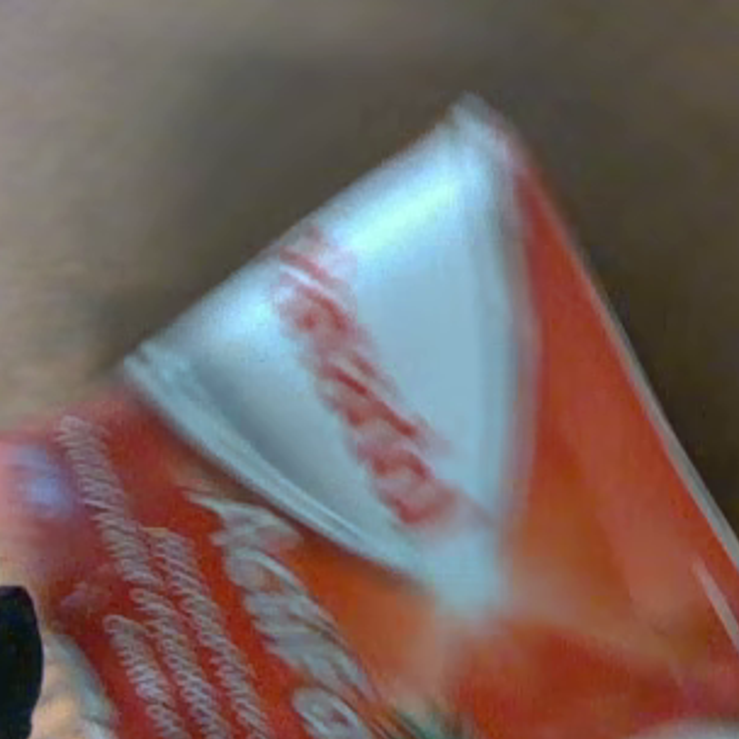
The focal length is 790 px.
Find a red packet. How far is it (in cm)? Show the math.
Position in the image: (395, 579)
Endpoints: (86, 710), (648, 391)
Apparent size = √((648 − 86)² + (710 − 391)²) = 646 px
True size ≈ 7.6 cm
Distance from the camera = focal length × true size / apparent size = 790 × 7.6 / 646 = 9.3 cm
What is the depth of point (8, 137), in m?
0.142
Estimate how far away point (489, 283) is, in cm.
8.4
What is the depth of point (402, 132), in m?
0.123
